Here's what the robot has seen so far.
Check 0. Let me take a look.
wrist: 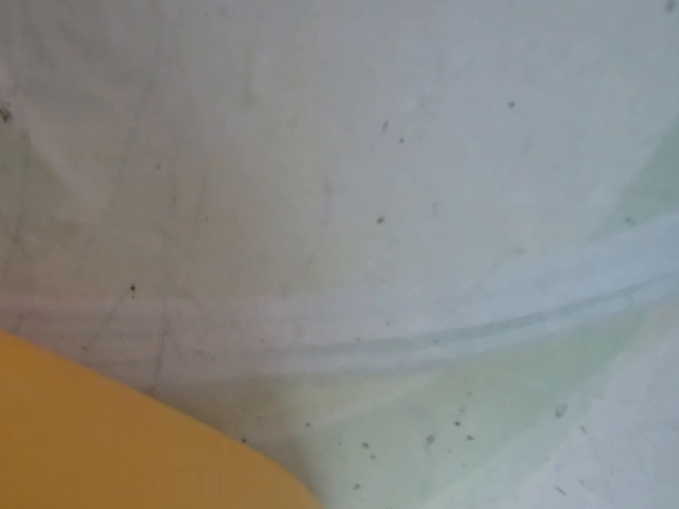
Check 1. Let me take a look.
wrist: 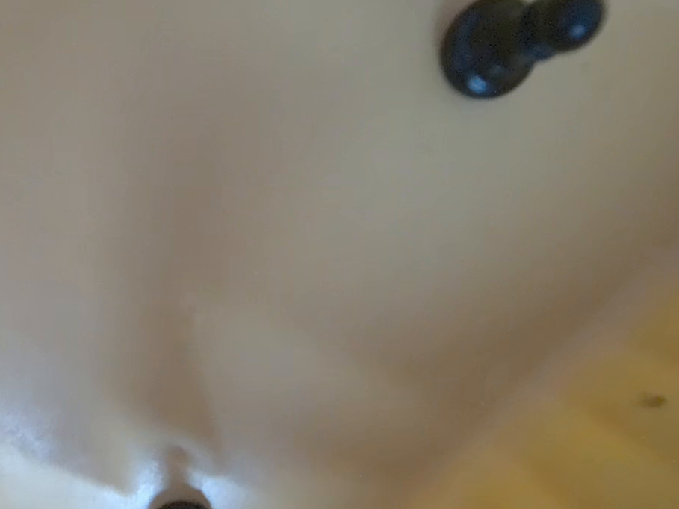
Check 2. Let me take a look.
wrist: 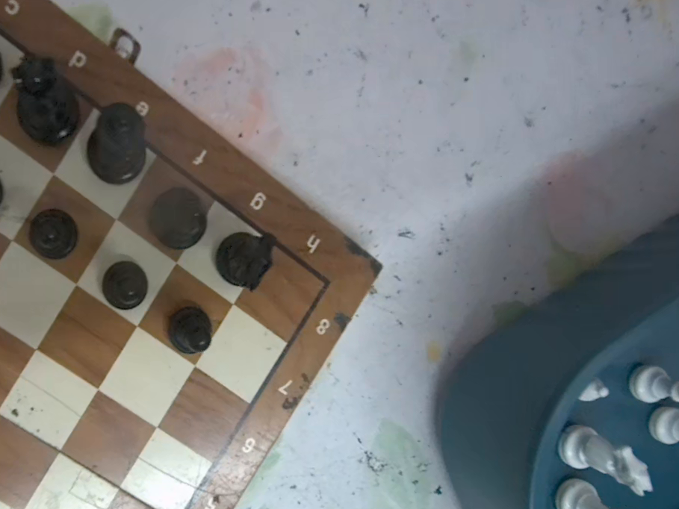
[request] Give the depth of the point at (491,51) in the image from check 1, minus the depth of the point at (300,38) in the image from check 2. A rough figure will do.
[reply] -11 centimetres
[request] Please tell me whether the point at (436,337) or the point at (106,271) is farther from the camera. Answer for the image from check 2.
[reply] the point at (436,337)
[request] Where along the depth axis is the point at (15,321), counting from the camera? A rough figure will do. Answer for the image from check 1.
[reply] ~9 centimetres
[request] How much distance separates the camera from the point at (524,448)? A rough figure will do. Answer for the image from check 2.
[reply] ~18 centimetres
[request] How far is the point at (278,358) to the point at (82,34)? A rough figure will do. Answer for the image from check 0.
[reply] ~7 centimetres
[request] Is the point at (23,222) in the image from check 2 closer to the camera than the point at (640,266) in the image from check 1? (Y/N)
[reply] N
